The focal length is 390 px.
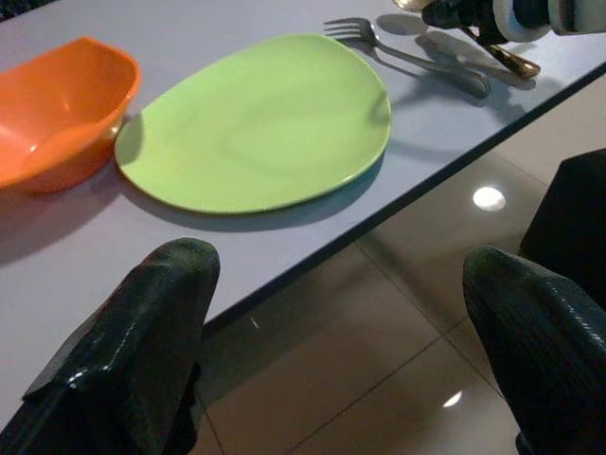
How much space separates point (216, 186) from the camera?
274 mm

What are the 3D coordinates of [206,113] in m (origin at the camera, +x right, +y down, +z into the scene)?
(-0.087, -0.100, 0.337)

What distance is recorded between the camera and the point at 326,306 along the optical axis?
0.91m

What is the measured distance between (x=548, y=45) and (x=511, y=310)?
1.099 ft

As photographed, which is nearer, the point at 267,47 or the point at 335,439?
the point at 267,47

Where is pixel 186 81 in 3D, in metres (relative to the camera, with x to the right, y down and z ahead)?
(-0.114, -0.138, 0.365)

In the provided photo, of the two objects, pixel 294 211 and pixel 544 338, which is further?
pixel 294 211

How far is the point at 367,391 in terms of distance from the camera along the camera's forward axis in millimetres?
813

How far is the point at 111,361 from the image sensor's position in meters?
0.06

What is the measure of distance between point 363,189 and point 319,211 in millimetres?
34

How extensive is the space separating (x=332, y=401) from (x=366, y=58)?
69.1 cm

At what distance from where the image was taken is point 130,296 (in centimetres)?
6.8

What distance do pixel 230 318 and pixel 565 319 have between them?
0.603ft

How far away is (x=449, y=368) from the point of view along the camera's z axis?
81.6 cm

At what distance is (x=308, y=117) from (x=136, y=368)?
27.9 cm

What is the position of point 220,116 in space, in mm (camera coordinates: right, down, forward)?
(-75, -96, 334)

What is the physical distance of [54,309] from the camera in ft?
0.77

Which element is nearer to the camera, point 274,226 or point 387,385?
point 274,226

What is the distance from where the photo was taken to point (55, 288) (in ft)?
0.80

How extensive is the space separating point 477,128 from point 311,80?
0.484 ft

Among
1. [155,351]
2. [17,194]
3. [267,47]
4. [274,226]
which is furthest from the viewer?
[267,47]

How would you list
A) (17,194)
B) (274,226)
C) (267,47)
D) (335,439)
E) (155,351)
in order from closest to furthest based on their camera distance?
(155,351) → (274,226) → (17,194) → (267,47) → (335,439)

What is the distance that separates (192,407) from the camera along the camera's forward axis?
32.97 inches
